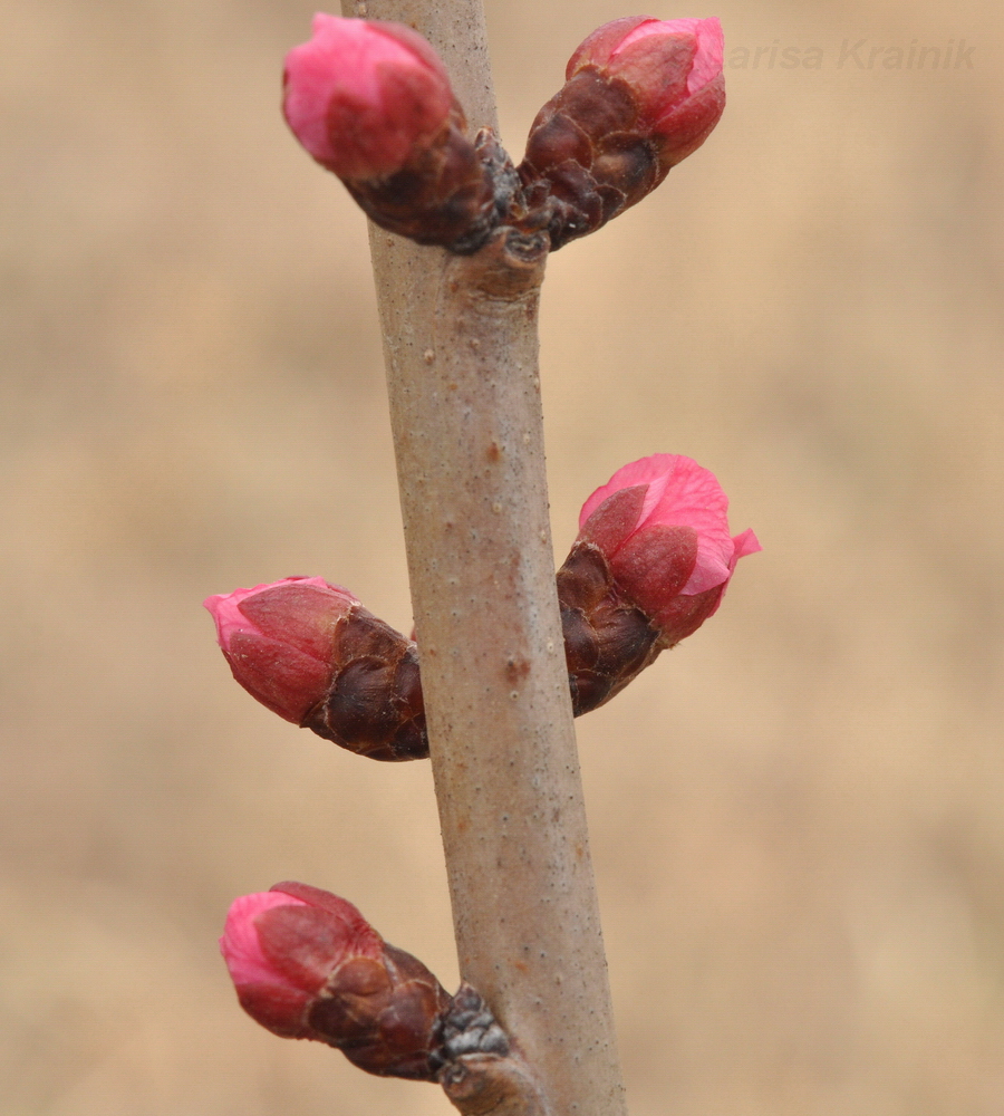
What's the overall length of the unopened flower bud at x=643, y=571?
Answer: Around 1.2 cm
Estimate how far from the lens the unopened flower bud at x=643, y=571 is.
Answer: Around 8.6 cm
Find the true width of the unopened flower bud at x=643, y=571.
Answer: Around 0.7 cm
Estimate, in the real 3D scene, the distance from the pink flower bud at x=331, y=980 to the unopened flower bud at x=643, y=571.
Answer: Around 2.2 cm
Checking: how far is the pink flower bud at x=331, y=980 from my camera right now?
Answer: Around 7.7 cm
